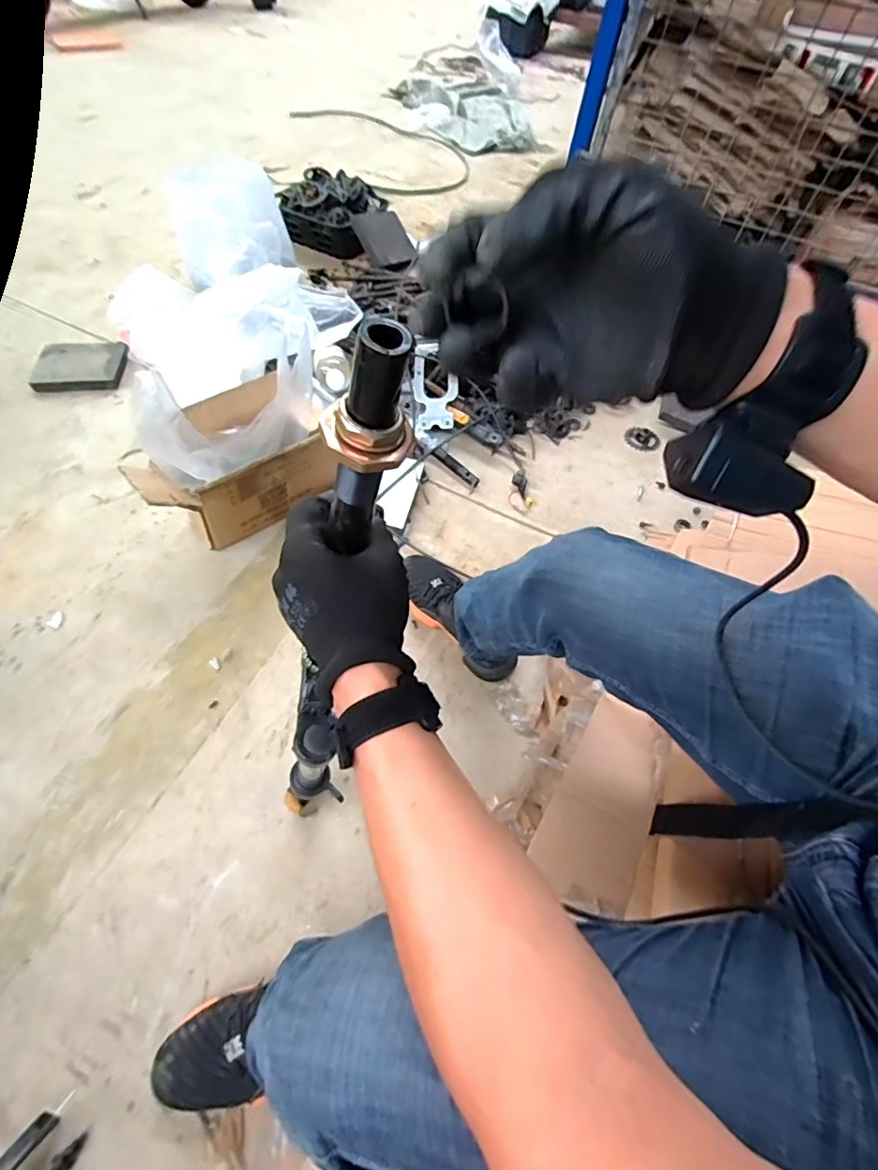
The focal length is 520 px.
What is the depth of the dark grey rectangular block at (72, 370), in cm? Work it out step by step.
Opposite edges: (32, 368), (125, 366)
True span ≈ 21.9 cm
Span in pixels = √((125 - 32)² + (368 - 366)²) = 93 px
Depth = focal length × true span / span in pixels = 520 × 21.9 / 93 = 122.5 cm
